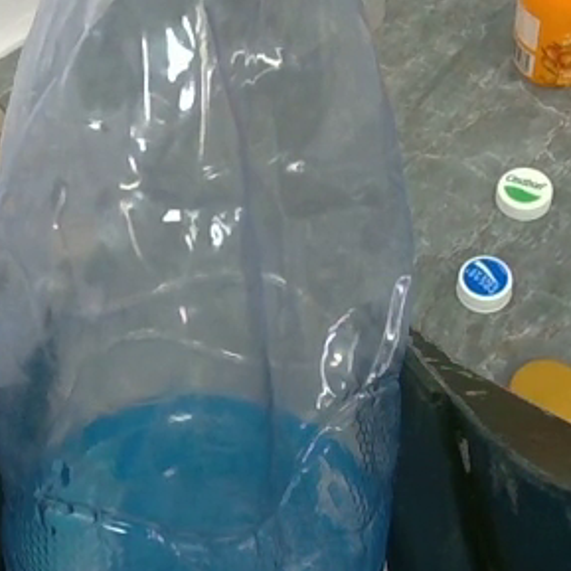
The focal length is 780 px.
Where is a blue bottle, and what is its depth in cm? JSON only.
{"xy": [198, 269], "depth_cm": 8.6}
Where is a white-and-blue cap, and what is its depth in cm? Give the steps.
Location: (485, 283)
Opposite edges: (485, 255), (485, 313)
Span in the image = 313 - 255 = 58 px
Real span ~ 3.3 cm
Depth = focal length * real span / span in the image = 780 * 3.3 / 58 = 44.4 cm
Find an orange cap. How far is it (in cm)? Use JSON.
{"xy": [552, 390], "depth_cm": 40.1}
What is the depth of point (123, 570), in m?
0.09
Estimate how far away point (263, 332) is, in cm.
8.8
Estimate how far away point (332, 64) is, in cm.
9.1
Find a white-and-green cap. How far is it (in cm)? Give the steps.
Location: (526, 194)
Opposite edges: (494, 194), (552, 194)
Span in the image = 552 - 494 = 58 px
Real span ~ 3.3 cm
Depth = focal length * real span / span in the image = 780 * 3.3 / 58 = 44.4 cm
